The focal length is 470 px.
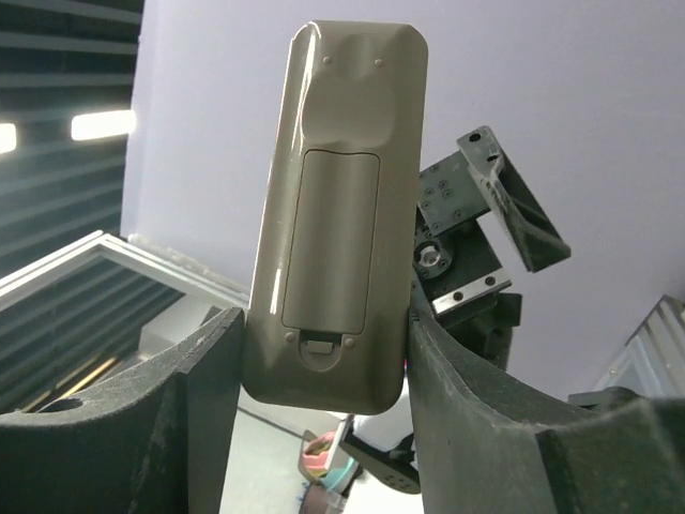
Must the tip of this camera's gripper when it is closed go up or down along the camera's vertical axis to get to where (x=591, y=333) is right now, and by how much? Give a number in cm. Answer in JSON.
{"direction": "down", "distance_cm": 9.8}

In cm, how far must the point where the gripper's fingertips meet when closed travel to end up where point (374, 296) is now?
2.1

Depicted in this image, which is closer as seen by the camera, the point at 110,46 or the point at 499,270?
the point at 499,270

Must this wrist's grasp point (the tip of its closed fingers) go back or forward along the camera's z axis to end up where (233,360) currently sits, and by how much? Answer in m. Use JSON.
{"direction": "back", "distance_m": 0.020}

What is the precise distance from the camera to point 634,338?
26.89 inches

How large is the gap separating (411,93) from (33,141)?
3.140 meters

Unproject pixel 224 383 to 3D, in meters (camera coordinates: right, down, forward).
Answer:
(-0.031, 0.033, 0.120)

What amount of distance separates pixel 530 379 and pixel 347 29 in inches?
29.10

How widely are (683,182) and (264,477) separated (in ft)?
10.268

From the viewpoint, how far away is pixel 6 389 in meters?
3.308

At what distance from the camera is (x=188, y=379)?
93 millimetres

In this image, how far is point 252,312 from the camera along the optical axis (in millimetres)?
142

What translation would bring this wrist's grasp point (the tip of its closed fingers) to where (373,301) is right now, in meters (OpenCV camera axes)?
(0.014, -0.005, -0.014)

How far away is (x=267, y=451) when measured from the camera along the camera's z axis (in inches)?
128.17

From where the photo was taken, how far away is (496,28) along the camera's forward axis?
572 millimetres

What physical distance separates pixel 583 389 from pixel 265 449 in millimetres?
2927

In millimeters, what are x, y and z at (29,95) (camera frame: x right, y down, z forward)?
(-1691, -869, 2480)

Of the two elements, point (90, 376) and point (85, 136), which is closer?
point (85, 136)

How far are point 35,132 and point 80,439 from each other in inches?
125.29

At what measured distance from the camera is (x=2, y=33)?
84.68 inches

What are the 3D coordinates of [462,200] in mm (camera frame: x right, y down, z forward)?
(74, -35, 287)

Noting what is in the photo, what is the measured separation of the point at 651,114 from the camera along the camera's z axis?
559mm

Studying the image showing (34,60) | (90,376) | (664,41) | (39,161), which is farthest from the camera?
(90,376)

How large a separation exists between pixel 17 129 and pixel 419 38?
302.1cm

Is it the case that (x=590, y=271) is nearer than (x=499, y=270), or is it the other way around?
(x=499, y=270)

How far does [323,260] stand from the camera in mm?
138

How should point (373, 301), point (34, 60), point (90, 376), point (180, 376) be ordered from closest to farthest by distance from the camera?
point (180, 376)
point (373, 301)
point (34, 60)
point (90, 376)
